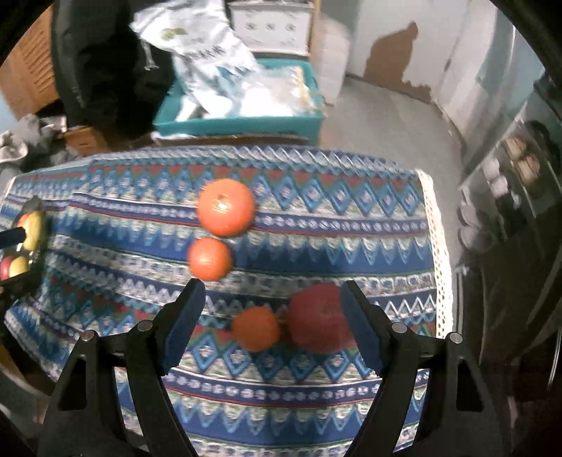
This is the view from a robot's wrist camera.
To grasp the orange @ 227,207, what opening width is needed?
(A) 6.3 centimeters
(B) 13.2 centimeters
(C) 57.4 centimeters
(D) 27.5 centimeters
(A)
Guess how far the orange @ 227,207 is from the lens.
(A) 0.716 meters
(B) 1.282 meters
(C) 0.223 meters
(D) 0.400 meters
(C)
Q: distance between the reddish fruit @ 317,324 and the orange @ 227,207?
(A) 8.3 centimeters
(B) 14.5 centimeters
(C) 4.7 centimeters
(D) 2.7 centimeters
(B)
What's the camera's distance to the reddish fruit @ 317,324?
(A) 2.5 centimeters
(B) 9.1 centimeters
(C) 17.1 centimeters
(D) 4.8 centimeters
(C)
